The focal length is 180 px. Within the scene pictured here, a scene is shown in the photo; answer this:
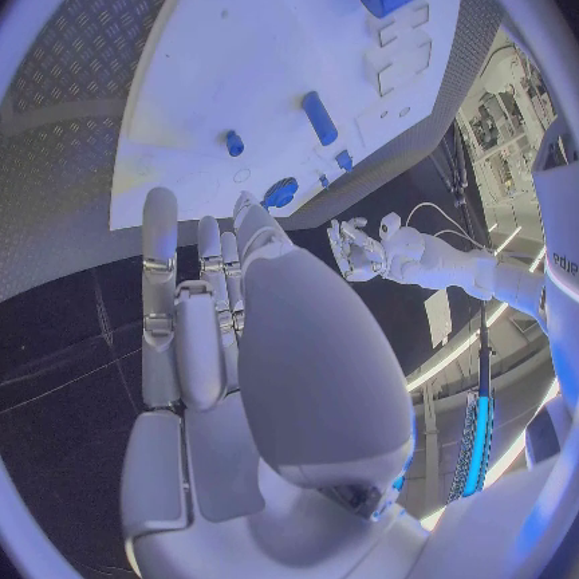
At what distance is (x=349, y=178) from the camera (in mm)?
424

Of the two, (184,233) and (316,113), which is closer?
(316,113)

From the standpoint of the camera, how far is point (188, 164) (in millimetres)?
139

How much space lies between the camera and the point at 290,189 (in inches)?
11.10

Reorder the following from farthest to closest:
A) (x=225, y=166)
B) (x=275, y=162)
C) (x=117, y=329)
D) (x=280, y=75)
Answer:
(x=117, y=329)
(x=275, y=162)
(x=225, y=166)
(x=280, y=75)

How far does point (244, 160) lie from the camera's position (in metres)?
0.181

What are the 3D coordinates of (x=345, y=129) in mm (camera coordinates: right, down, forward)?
(79, -174, 204)

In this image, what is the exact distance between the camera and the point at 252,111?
126mm

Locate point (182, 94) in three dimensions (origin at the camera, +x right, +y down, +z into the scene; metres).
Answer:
(-0.069, -0.103, 0.078)

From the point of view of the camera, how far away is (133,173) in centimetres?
10.6

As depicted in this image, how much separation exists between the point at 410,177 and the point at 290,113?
747mm

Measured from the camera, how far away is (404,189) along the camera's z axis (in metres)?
0.649

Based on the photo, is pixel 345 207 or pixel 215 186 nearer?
pixel 215 186

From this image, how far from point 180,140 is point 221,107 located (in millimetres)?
40

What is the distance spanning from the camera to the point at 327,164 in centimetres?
28.3

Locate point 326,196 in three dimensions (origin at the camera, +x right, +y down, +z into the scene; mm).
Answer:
(104, -206, 471)

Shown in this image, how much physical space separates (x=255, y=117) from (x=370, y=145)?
10.06 inches

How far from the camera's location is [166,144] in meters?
0.105

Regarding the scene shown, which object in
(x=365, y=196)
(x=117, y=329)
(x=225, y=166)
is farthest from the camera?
(x=365, y=196)

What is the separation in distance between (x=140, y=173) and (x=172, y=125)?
0.050m

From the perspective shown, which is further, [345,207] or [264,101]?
[345,207]

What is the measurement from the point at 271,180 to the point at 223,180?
0.083m

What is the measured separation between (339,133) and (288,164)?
81 mm
